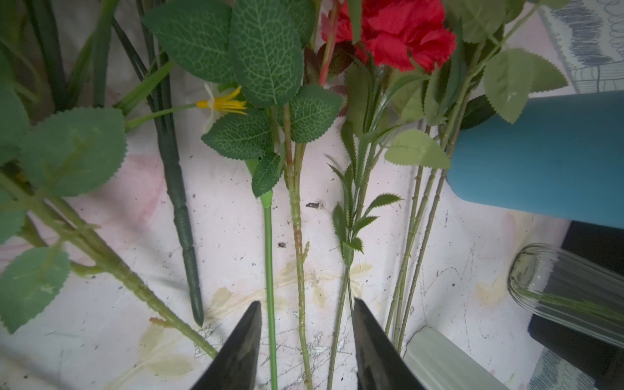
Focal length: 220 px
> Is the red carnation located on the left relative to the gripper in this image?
no
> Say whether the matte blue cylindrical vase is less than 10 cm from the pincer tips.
no
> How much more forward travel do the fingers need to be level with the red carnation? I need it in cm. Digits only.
8
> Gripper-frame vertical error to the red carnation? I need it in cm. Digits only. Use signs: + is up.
11
